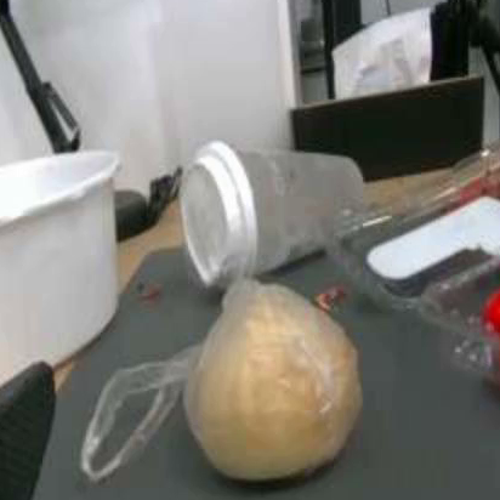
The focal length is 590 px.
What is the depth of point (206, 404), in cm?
26.8
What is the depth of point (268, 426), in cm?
25.5
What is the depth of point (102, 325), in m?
0.45
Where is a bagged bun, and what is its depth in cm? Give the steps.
Location: (272, 386)
Edges: (200, 355), (352, 426)
Apparent size = √((352 - 200)² + (426 - 355)²) = 168 px
Physical size ≈ 7.3 cm
Distance from the camera = focal length × physical size / apparent size = 590 × 7.3 / 168 = 25.6 cm
